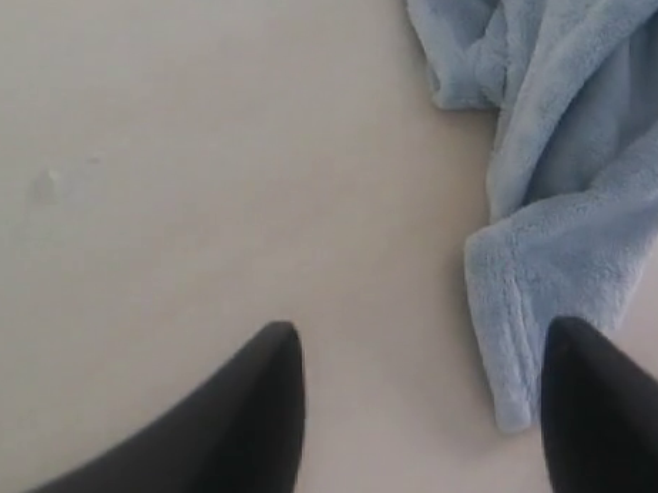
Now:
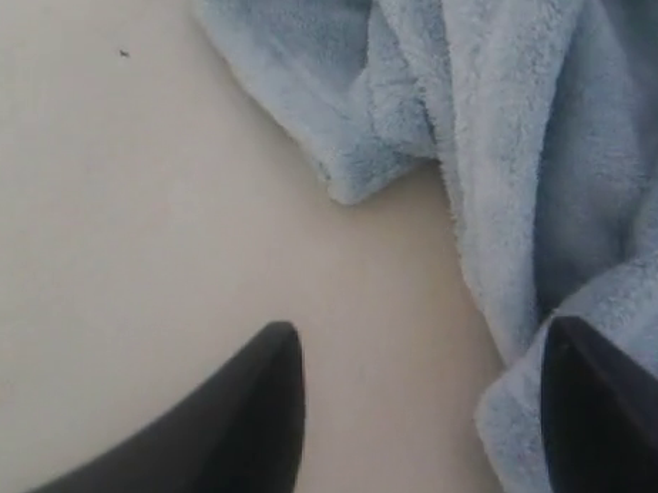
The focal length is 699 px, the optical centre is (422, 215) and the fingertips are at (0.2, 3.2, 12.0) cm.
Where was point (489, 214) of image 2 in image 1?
[519, 139]
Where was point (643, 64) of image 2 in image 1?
[637, 98]
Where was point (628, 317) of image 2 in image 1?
[570, 217]
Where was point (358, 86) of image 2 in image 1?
[474, 47]
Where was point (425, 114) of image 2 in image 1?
[505, 76]
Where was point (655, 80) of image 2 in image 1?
[641, 110]
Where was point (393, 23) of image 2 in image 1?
[509, 19]
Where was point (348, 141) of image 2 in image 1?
[457, 75]
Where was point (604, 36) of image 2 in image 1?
[622, 70]
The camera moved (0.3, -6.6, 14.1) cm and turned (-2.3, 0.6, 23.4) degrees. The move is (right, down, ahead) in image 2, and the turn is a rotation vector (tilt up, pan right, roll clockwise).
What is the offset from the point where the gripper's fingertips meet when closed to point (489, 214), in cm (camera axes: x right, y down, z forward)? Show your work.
Same point in image 1: (519, 139)
Lens distortion: small
Without the rotation = (519, 139) rotated by (2.3, -0.6, -23.4) degrees = (468, 80)
Shift in y = 80 - 214 = -134 px
Pixels from centre = 80 - 215 = -135 px
Depth = (focal length × move down - pixels from centre × move ahead) / shift = (699 × (-6.6) - (-135) × 14.1) / (-134) = (-4613.4 - (-1903.5)) / (-134) = -2709.9 / (-134) = 20.2 cm
Right of the camera = (x - centre x) × depth / focal length = (489 - 422) × 20.2 / 699 = 1.9 cm
Down from the camera = (y - centre y) × depth / focal length = (214 - 215) × 20.2 / 699 = 0.0 cm
Offset = (right, down, depth) - fingertips = (1.9, 0.0, 20.2) - (0.2, 3.2, 12.0) = (1.7, -3.2, 8.2) cm
Between the fingers? no
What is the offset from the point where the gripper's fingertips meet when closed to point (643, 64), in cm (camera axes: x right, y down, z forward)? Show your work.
Same point in image 1: (637, 98)
Lens distortion: small
Without the rotation = (637, 98) rotated by (2.3, -0.6, -23.4) degrees = (561, -5)
Shift in x = 561 - 643 = -82 px
Pixels from centre = 561 - 422 = 139 px
Depth = (focal length × move right - pixels from centre × move ahead) / shift = (699 × 0.3 - 139 × 14.1) / (-82) = (209.7 - 1959.9) / (-82) = -1750.2 / (-82) = 21.3 cm
Right of the camera = (x - centre x) × depth / focal length = (643 - 422) × 21.3 / 699 = 6.7 cm
Down from the camera = (y - centre y) × depth / focal length = (64 - 215) × 21.3 / 699 = -4.6 cm
Offset = (right, down, depth) - fingertips = (6.7, -4.6, 21.3) - (0.2, 3.2, 12.0) = (6.5, -7.8, 9.3) cm
Between the fingers? no
